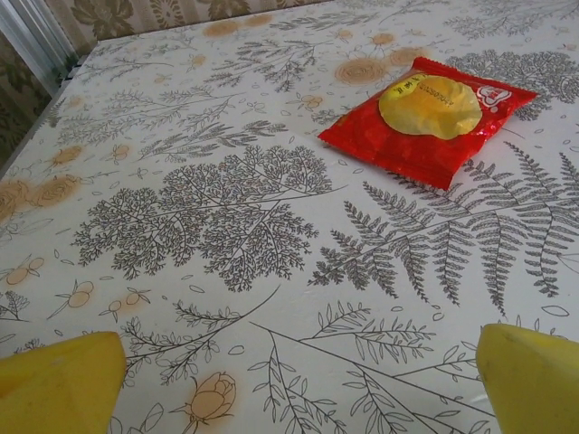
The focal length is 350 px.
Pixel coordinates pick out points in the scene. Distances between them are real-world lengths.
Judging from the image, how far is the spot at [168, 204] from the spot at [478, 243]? 17.3 cm
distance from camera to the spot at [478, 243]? 16.8 cm
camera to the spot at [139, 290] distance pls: 17.9 cm
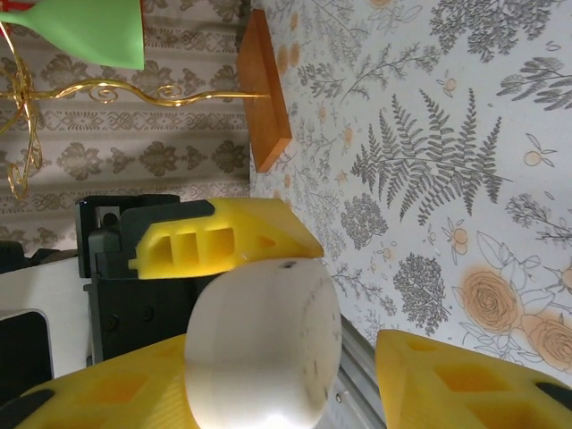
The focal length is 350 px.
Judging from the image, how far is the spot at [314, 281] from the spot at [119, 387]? 4.8 cm
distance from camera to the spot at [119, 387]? 7.1 cm
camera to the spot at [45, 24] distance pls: 35.7 cm
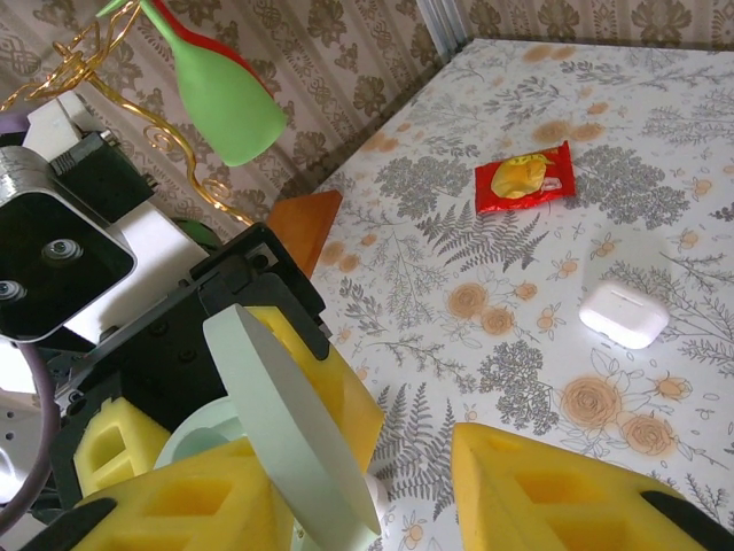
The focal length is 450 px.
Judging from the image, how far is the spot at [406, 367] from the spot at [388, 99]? 54.5 cm
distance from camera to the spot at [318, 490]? 7.0 cm
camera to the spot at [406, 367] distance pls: 43.3 cm
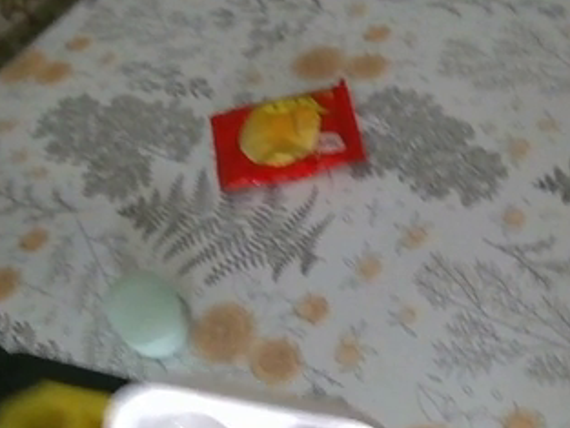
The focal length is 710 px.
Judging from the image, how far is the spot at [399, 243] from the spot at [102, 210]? 22.1 cm
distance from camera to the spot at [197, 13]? 65.0 cm
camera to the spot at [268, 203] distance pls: 49.2 cm
